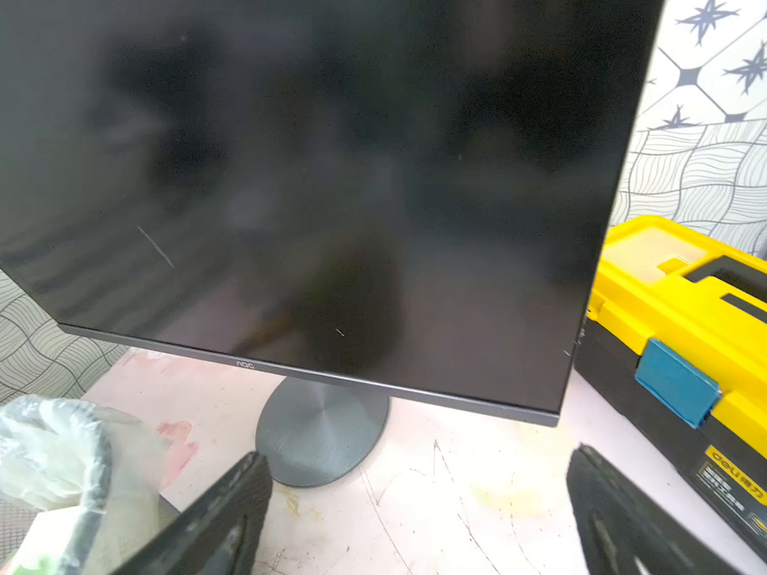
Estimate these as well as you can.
distance, fingertips to the yellow toolbox at <757, 348> (inches):
13.2
